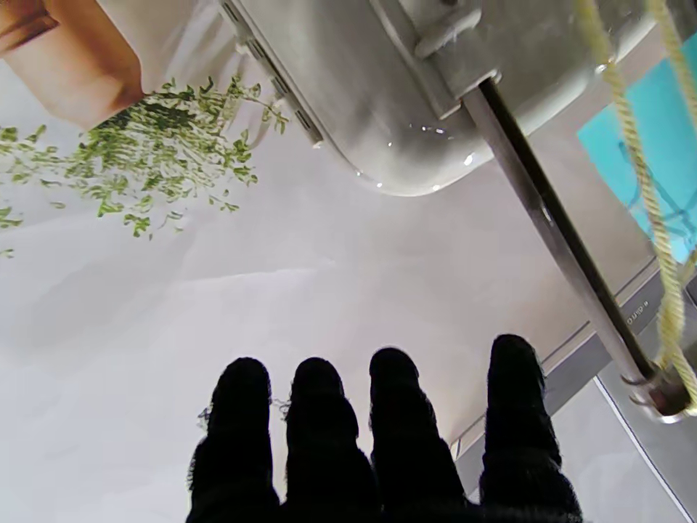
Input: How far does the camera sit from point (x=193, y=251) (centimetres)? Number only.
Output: 36
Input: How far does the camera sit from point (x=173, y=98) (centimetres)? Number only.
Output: 35
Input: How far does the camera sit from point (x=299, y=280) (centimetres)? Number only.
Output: 38
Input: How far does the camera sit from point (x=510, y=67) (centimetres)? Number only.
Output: 16
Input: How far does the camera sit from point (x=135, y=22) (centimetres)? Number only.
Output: 36
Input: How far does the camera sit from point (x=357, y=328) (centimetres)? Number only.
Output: 39
